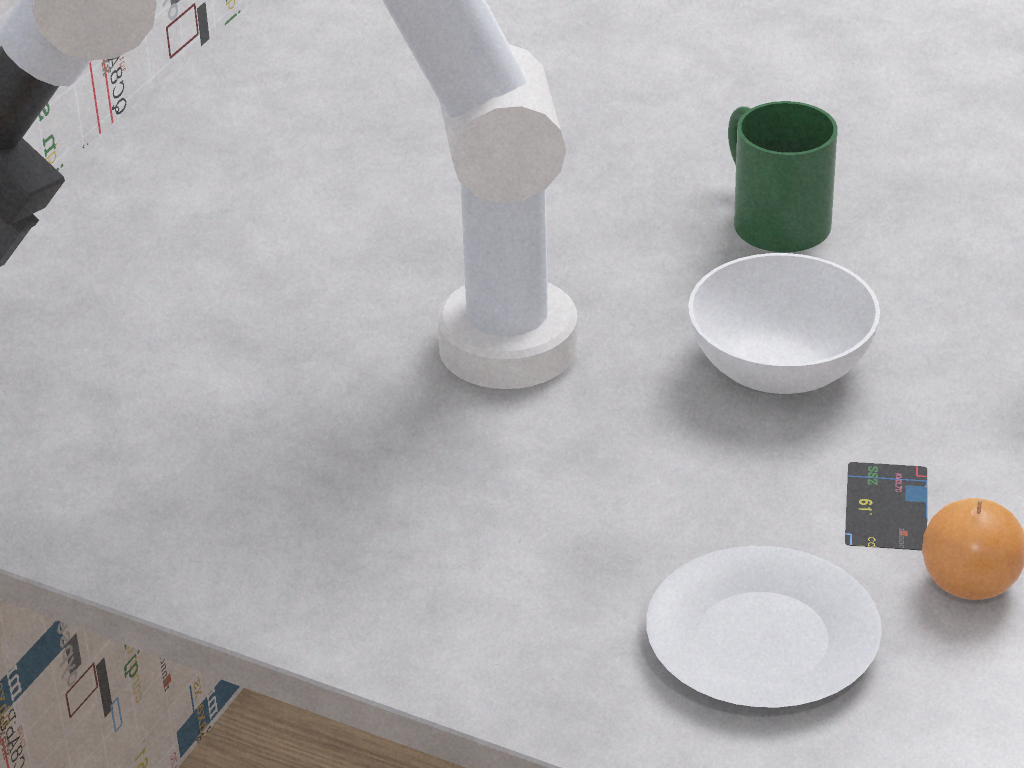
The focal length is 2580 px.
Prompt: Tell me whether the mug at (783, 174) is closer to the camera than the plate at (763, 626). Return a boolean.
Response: False

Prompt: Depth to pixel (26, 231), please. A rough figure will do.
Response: I'd estimate 1.7 metres.

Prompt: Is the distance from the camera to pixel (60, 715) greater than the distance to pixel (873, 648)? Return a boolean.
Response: True

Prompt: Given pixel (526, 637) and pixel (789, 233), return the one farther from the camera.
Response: The more distant is pixel (789, 233).

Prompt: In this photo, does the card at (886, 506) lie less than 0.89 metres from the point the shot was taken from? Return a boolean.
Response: False

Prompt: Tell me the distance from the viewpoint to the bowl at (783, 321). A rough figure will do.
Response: About 1.9 metres.

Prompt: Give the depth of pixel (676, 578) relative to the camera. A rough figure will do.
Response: 1.7 metres from the camera.

